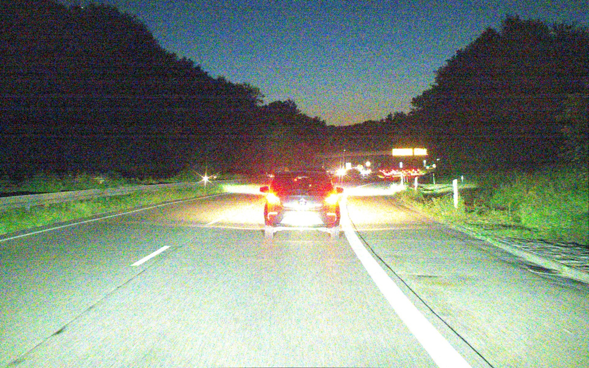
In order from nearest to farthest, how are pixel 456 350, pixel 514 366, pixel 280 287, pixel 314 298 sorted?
pixel 514 366
pixel 456 350
pixel 314 298
pixel 280 287

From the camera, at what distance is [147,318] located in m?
10.6

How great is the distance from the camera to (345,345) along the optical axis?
918cm

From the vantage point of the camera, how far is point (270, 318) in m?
10.7

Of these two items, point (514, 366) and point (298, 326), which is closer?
point (514, 366)

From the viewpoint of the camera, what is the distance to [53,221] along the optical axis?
26.9 m

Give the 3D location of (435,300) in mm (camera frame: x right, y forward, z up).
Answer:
(1686, 12416, -1415)

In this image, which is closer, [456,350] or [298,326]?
[456,350]

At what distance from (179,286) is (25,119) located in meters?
69.3

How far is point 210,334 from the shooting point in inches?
379

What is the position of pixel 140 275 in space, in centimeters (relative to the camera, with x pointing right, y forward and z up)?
(-213, 1475, -133)

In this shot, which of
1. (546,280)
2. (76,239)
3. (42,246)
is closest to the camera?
(546,280)

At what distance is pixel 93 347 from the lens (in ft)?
29.2

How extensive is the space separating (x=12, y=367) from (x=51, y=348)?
894 mm

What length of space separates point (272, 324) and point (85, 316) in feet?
6.34

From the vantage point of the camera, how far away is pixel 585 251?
66.4ft

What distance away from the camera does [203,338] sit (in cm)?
946

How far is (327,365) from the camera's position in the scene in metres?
8.30

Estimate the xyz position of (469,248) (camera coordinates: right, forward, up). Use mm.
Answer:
(3484, 20705, -1343)

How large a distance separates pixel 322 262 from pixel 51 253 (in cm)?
490

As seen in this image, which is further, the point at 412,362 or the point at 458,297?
the point at 458,297

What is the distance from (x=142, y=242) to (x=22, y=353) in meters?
12.7

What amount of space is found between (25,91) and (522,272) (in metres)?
64.0
